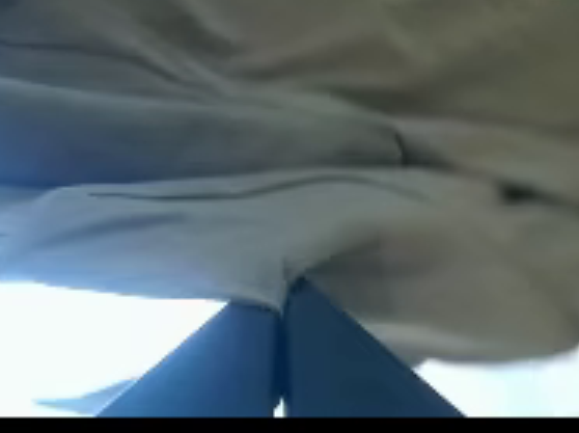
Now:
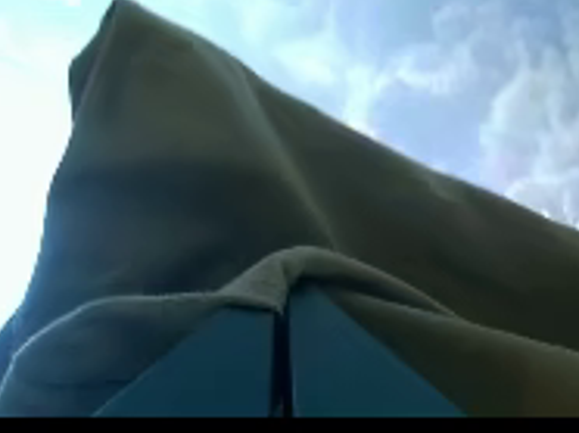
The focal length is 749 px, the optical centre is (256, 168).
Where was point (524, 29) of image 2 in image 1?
out of view
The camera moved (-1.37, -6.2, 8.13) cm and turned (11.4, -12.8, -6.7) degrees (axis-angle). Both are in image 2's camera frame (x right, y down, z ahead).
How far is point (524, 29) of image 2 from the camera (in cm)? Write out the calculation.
Match in image 1: out of view, so can't triangulate
Depth by eye ≈ 37.5 cm
